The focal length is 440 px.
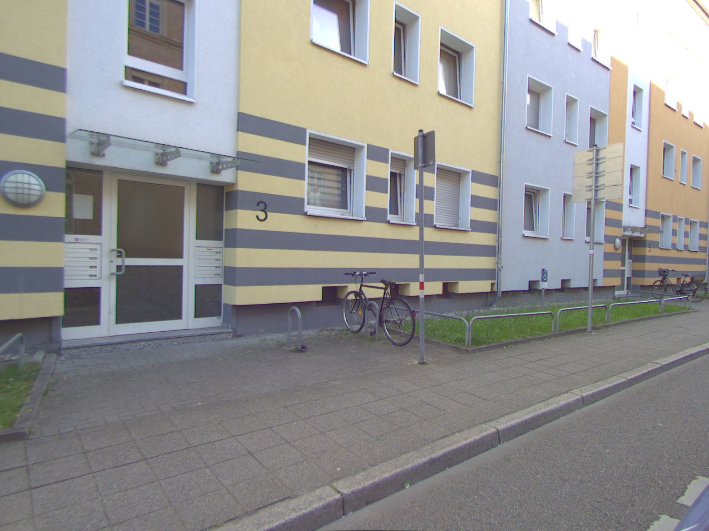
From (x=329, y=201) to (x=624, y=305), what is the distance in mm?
8908

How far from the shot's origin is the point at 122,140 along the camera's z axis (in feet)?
18.6

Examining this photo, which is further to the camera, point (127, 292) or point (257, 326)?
point (257, 326)

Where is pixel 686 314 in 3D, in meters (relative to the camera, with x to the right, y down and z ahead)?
(8.58, 1.23, 10.99)

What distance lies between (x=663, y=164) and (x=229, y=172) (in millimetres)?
17330

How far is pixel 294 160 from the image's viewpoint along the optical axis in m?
7.15

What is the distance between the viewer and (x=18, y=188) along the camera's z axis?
4943mm

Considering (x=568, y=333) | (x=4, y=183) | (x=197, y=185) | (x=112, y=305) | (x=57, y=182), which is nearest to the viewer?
(x=4, y=183)

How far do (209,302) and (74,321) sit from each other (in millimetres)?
1746

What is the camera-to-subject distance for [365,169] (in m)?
8.10

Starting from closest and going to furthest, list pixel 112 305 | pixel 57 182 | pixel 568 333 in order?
pixel 57 182 → pixel 112 305 → pixel 568 333

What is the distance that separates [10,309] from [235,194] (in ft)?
9.77

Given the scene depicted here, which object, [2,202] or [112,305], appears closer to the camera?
[2,202]

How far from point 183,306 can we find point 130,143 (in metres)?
2.27

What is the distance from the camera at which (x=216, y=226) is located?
6886mm

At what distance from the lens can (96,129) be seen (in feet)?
18.1

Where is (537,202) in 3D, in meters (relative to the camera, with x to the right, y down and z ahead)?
(5.29, -1.77, 12.47)

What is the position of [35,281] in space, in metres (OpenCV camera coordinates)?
(-3.58, 0.17, 5.12)

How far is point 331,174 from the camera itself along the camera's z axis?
27.0 feet

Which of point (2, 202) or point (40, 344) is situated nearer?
point (2, 202)

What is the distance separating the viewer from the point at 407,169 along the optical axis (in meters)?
9.10

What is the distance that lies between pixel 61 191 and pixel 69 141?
579mm

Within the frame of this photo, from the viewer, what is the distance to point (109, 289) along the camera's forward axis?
236 inches
